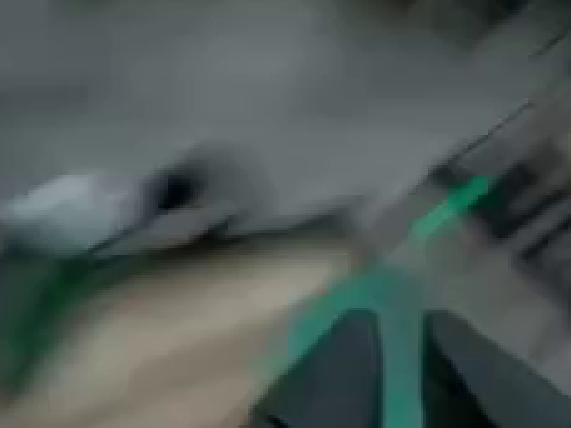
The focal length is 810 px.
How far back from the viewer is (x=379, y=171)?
3.408 meters

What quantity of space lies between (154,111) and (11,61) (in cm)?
48.4

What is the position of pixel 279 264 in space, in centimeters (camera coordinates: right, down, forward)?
(-0.4, 4.4, 71.0)

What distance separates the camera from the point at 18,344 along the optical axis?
0.419 m

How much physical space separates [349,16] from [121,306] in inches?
184.42

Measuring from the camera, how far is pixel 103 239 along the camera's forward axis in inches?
15.90

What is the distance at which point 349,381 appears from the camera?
0.081 metres

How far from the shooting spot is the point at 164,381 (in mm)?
528

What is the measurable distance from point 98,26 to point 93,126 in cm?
74.9

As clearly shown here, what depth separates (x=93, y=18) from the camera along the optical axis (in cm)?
313.5

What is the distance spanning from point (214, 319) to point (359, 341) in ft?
1.708

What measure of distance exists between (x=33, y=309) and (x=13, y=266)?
0.024m

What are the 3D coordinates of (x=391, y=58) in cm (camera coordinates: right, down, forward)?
(64.0, -92.6, 481.4)

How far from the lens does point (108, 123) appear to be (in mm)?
2590

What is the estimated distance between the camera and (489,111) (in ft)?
16.497

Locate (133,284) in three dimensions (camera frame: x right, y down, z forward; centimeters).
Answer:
(-10.7, 5.0, 58.9)

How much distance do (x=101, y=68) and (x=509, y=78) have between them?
11.855 feet

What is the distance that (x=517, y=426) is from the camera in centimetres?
7.2
